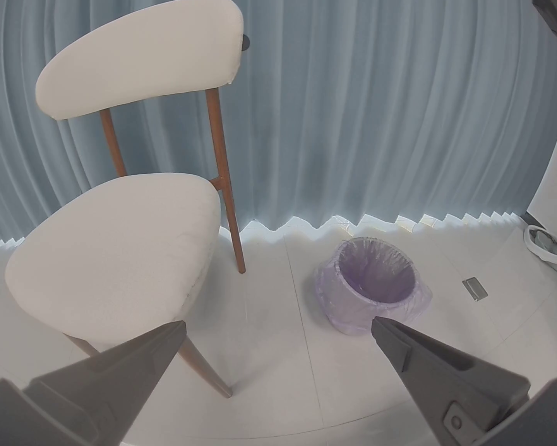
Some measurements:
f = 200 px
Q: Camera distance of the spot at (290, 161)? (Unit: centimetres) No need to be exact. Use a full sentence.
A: Looking through the camera, the spot at (290, 161) is about 74 cm away.
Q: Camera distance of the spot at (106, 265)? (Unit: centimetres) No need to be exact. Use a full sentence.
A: Looking through the camera, the spot at (106, 265) is about 20 cm away.
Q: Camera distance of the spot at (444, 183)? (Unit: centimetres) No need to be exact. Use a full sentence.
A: Looking through the camera, the spot at (444, 183) is about 90 cm away.
